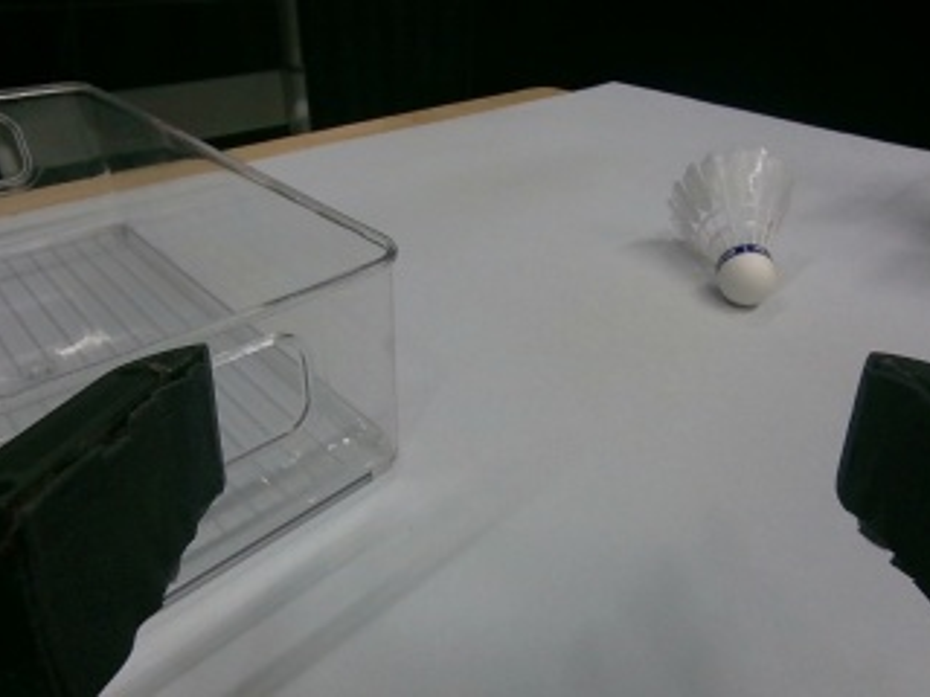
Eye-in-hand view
Input: gripper aperture needed for the white shuttlecock? No need to be exact. Say it as you would aloud.
Output: Five centimetres
Input: Work out how far the white shuttlecock is from the camera's viewpoint. No need to be exact. Say it as you would aloud.
Output: Thirty-two centimetres
